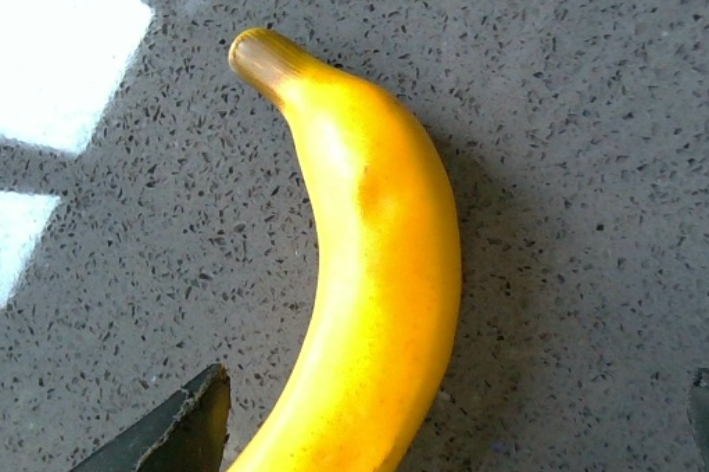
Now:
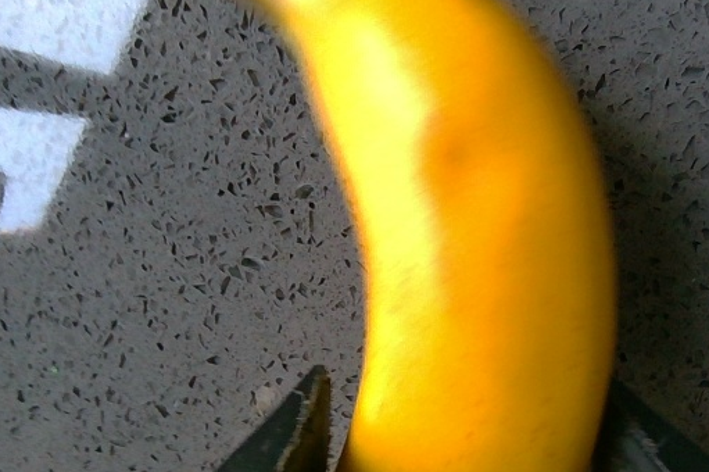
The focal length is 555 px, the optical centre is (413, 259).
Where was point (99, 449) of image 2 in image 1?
[97, 417]
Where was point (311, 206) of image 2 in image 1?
[244, 237]
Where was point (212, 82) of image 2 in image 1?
[179, 161]
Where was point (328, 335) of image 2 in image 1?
[257, 321]
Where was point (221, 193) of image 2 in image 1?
[185, 231]
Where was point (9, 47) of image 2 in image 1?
[44, 144]
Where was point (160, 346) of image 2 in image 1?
[143, 338]
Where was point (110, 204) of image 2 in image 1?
[110, 242]
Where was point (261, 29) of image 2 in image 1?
[210, 127]
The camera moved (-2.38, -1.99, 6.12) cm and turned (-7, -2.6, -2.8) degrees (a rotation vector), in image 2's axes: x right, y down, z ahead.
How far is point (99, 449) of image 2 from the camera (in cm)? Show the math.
In image 1: (97, 417)
Lens distortion: small
With the camera's turn undone = (97, 417) rotated by (7, 2.6, 2.8) degrees = (131, 329)
Disparity in y = 329 − 449 = -120 px
Pixels from centre = 329 − 259 = 70 px
Depth = (focal length × move down − pixels from centre × move ahead) / disparity = (555 × (-1.99) − 70 × 6.12) / (-120) = (-1104.45 − 428.4) / (-120) = -1532.85 / (-120) = 12.8 cm
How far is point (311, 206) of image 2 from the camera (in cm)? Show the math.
In image 1: (244, 237)
Lens distortion: small
With the camera's turn undone = (244, 237) rotated by (7, 2.6, 2.8) degrees = (272, 161)
Disparity in y = 161 − 206 = -45 px
Pixels from centre = 161 − 259 = -98 px
Depth = (focal length × move down − pixels from centre × move ahead) / disparity = (555 × (-1.99) − (-98) × 6.12) / (-45) = (-1104.45 − (-599.76)) / (-45) = -504.69 / (-45) = 11.2 cm
